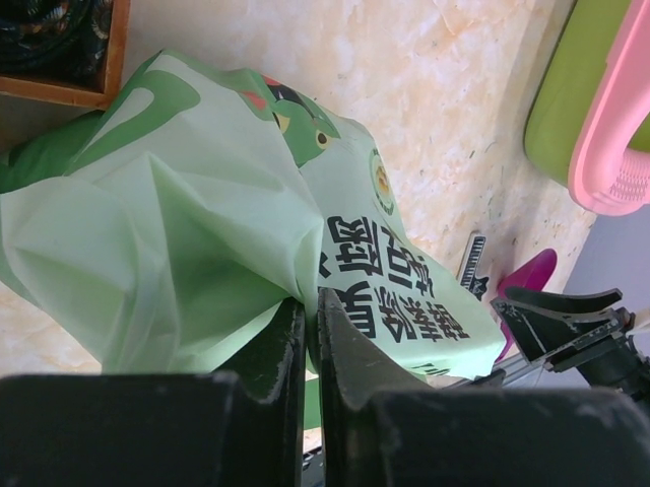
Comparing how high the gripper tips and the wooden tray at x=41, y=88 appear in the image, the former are lower.
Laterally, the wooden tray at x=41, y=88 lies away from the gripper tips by 0.11 m to the left.
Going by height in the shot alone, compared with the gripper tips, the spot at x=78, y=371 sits lower.
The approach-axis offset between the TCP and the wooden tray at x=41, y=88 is 0.08 m.
